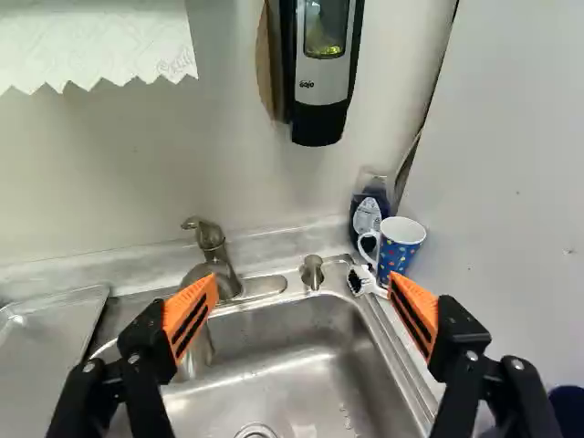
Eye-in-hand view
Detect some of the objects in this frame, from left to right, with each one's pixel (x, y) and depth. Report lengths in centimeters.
- metal faucet: [210, 238]; 38.1 cm
- stainless steel sink: [298, 361]; 56.0 cm
- metal faucet: [312, 276]; 50.2 cm
- soap dispenser: [321, 38]; 26.8 cm
- white scrub brush: [360, 280]; 46.0 cm
- dish soap bottle: [370, 203]; 46.9 cm
- blue patterned mug: [400, 238]; 43.4 cm

